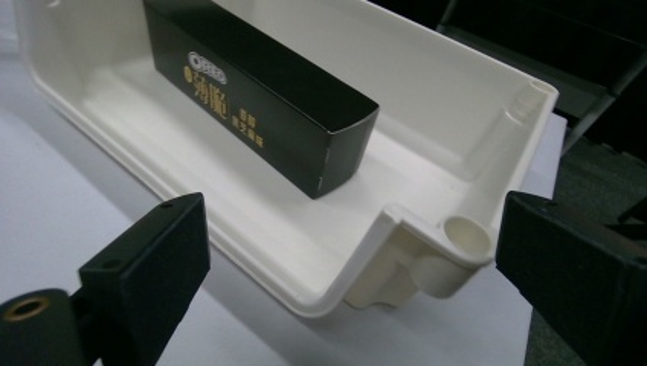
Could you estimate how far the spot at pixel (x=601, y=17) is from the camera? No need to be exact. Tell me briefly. The z-distance from the camera to the spot at pixel (x=601, y=17) is 142 cm.
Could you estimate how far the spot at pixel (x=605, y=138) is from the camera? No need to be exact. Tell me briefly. The z-distance from the camera to the spot at pixel (x=605, y=138) is 191 cm.
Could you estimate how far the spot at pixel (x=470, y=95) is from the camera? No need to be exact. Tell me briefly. The z-distance from the camera to the spot at pixel (x=470, y=95) is 26 cm.
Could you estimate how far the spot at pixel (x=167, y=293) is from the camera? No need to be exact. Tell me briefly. The z-distance from the camera to the spot at pixel (x=167, y=293) is 7 cm.
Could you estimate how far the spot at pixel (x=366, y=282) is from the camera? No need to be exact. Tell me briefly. The z-distance from the camera to the spot at pixel (x=366, y=282) is 14 cm.
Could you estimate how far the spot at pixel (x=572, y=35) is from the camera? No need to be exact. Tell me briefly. The z-distance from the camera to the spot at pixel (x=572, y=35) is 150 cm.
